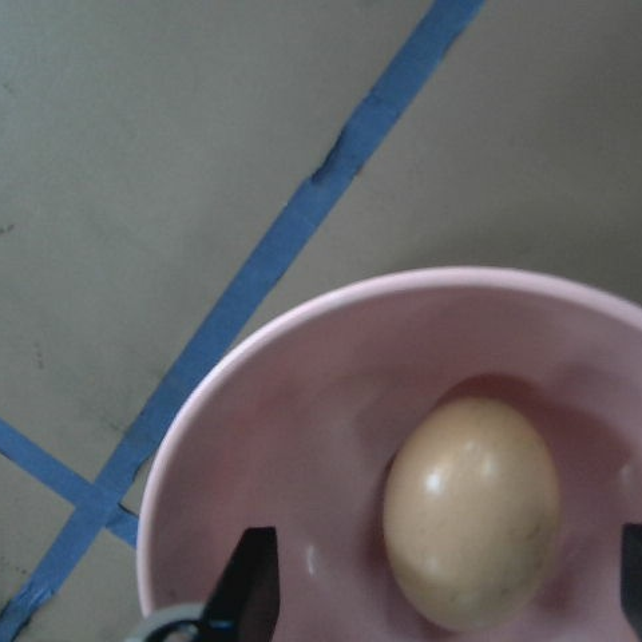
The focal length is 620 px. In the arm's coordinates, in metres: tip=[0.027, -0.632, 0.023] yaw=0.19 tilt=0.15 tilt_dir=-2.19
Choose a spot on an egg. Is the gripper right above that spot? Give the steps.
Egg: pixel (470, 500)
Going straight down, the gripper lands at: (446, 545)
Offset right in the image ≈ 0.006 m
Offset up in the image ≈ 0.020 m
Image right, in the arm's axes = (cos(yaw), sin(yaw)) = (cos(0.19), sin(0.19)) = (0.982, 0.189)
Image up, in the arm's axes = (-sin(yaw), cos(yaw)) = (-0.189, 0.982)
Move = offset right * image right + offset up * image up = 0.006 * (0.982, 0.189) + 0.020 * (-0.189, 0.982) = (0.002, 0.021) m
Goal = tip + move = (0.027, -0.632) + (0.002, 0.021) = (0.029, -0.611) m
Distance to move = sqrt(0.002^2 + 0.021^2) = 0.021 m
Lined up (within 0.02 m)? 0.021 >= 0.02, so no
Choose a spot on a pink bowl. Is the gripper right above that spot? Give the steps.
Pink bowl: pixel (285, 440)
Going straight down, the gripper lands at: (446, 545)
Offset right in the image ≈ -0.041 m
Offset up in the image ≈ 0.028 m
Image right, in the arm's axes = (cos(yaw), sin(yaw)) = (cos(0.19), sin(0.19)) = (0.982, 0.189)
Image up, in the arm's axes = (-sin(yaw), cos(yaw)) = (-0.189, 0.982)
Move = offset right * image right + offset up * image up = -0.041 * (0.982, 0.189) + 0.028 * (-0.189, 0.982) = (-0.046, 0.020) m
Goal = tip + move = (0.027, -0.632) + (-0.046, 0.020) = (-0.019, -0.612) m
Distance to move = sqrt((-0.046)^2 + 0.020^2) = 0.050 m
Lined up (within 0.02 m)? 0.050 >= 0.02, so no
